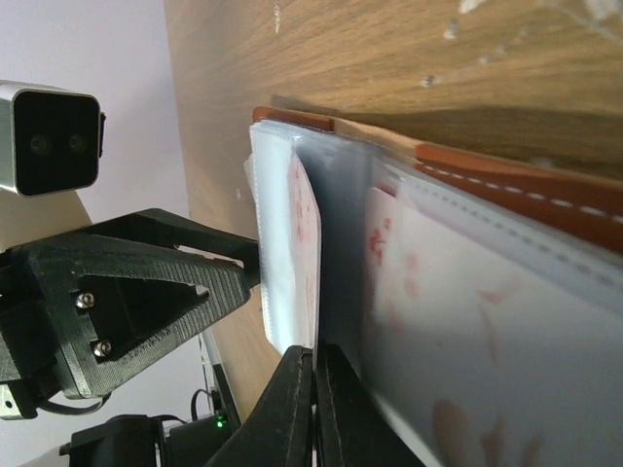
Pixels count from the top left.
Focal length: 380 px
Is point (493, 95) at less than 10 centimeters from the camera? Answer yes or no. Yes.
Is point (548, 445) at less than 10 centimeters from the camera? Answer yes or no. Yes.
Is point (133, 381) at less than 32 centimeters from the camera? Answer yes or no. No.
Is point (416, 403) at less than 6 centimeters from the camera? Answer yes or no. No.
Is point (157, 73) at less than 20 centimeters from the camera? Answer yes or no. No.
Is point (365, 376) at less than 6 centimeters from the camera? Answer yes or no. No.
